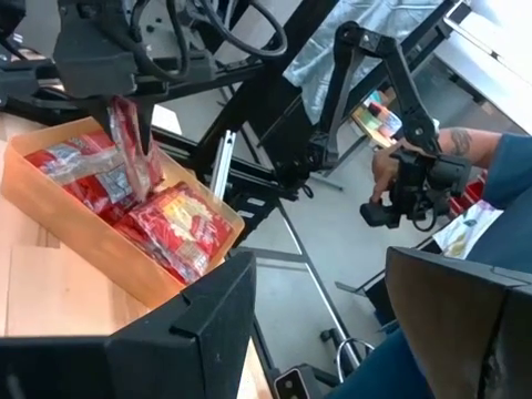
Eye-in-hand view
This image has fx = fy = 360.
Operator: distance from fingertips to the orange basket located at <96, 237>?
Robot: 351 mm
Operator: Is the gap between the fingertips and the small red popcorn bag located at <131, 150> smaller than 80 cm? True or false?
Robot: true
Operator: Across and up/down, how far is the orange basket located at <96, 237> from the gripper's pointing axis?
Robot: left: 216 mm, then down: 111 mm
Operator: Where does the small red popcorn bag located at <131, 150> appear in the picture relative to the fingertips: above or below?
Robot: above
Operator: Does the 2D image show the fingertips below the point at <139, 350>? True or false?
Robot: false
